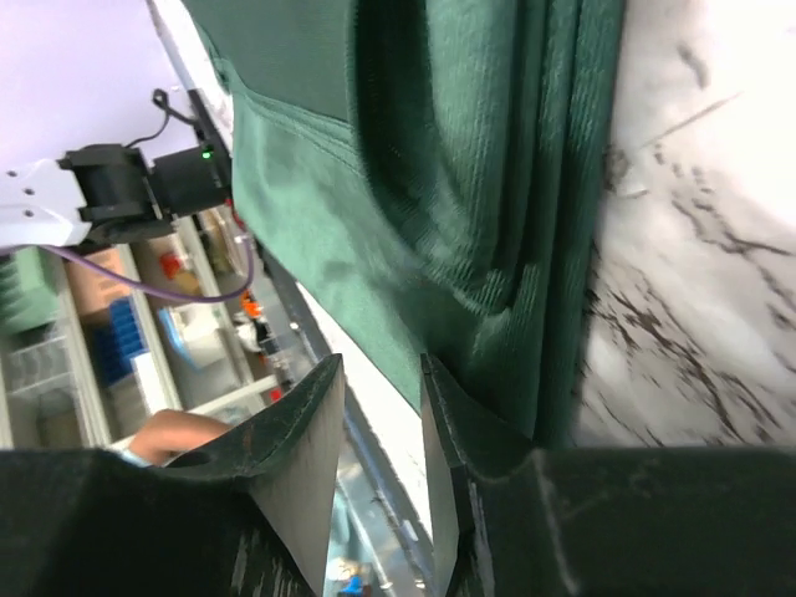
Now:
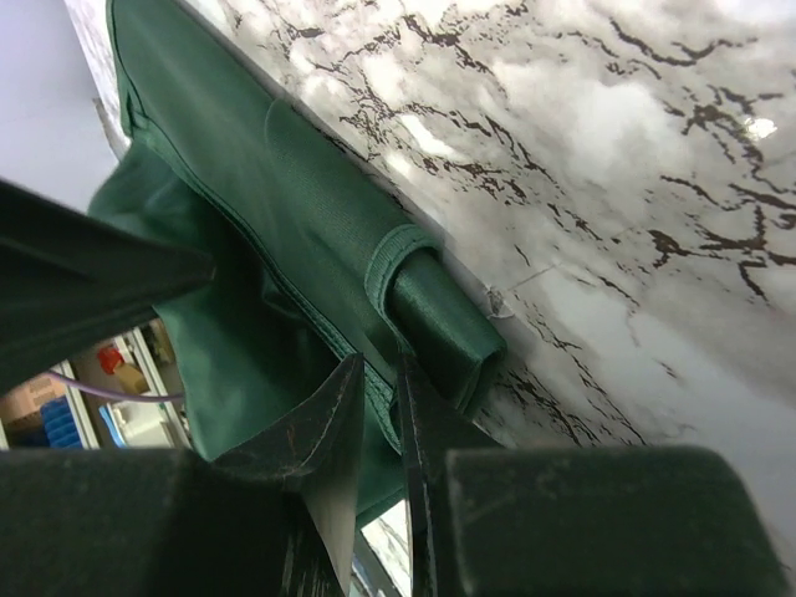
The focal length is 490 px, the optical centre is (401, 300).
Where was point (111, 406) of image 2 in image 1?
[172, 309]
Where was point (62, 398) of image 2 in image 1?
[128, 298]
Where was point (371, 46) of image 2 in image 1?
out of view
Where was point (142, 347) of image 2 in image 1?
[201, 255]
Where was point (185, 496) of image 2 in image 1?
on the gripper
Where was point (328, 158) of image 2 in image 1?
out of view
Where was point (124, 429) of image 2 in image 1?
[183, 332]
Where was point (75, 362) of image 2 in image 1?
[139, 265]
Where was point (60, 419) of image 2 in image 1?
[125, 317]
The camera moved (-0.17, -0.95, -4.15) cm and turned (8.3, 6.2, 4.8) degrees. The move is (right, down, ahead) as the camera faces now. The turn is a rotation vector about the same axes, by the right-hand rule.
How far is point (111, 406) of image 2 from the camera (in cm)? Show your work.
In image 1: (172, 309)
Lens distortion: small
Without the rotation = (172, 309) rotated by (-8.3, -6.2, -4.8) degrees = (104, 407)
Shift in x = 104 − 111 = -7 px, too small to triangulate
Depth by eye ≈ 214.1 cm
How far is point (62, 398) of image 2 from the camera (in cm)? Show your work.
In image 1: (128, 298)
Lens distortion: small
Without the rotation = (128, 298) rotated by (-8.3, -6.2, -4.8) degrees = (53, 399)
Shift in x = 53 − 62 = -9 px, too small to triangulate
Depth by eye ≈ 218.9 cm
